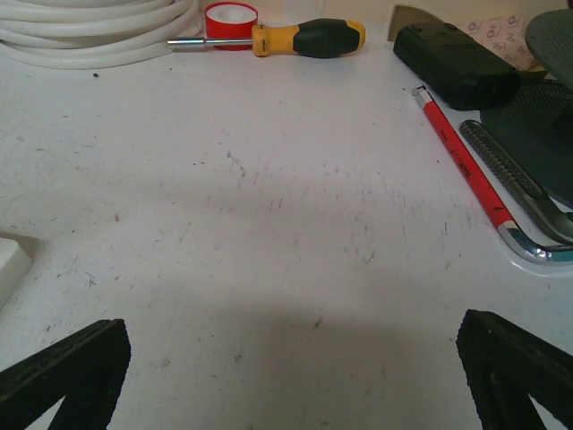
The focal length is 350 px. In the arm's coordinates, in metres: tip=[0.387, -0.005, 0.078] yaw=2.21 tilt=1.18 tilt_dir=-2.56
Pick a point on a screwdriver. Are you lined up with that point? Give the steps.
Screwdriver: pixel (300, 38)
Spot straight below the gripper: (266, 395)
Gap right in the image ≈ 0.016 m
Gap up in the image ≈ 0.295 m
Image right, in the arm's axes = (cos(yaw), sin(yaw)) = (cos(2.21), sin(2.21)) = (-0.597, 0.803)
Image up, in the arm's axes = (-sin(yaw), cos(yaw)) = (-0.803, -0.597)
Move = gap right · image right + gap up · image up = 0.016 · (-0.597, 0.803) + 0.295 · (-0.803, -0.597) = (-0.246, -0.163) m
New position = tip + move = (0.387, -0.005) + (-0.246, -0.163) = (0.141, -0.168) m
Length of the move = √((-0.246)² + (-0.163)²) = 0.295 m
Lined up (within 0.02 m)? 0.295 ≥ 0.02, so no
